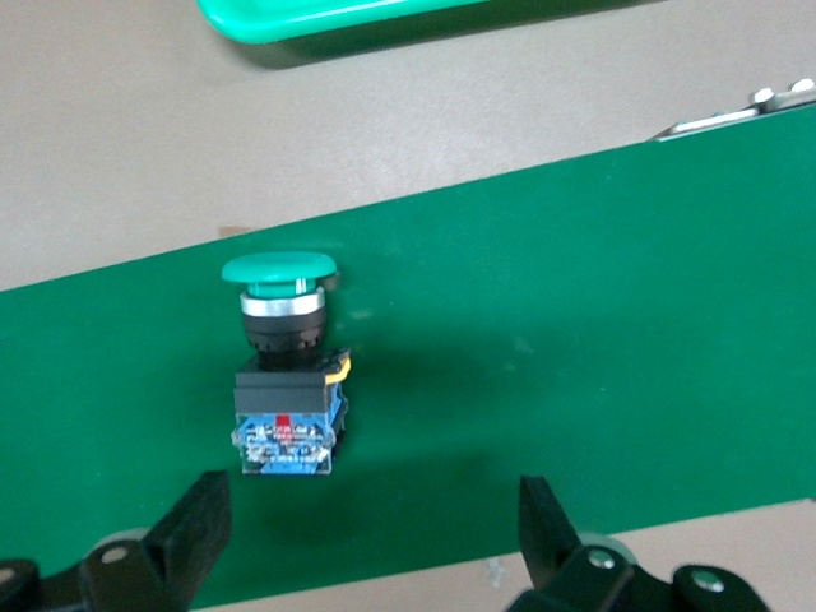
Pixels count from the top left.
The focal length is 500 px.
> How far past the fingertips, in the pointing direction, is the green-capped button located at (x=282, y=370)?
0.7 centimeters forward.
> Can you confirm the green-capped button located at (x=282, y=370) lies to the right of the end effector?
Nope
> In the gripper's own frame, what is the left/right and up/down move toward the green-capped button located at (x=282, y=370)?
3.2 centimeters left, 3.8 centimeters up.
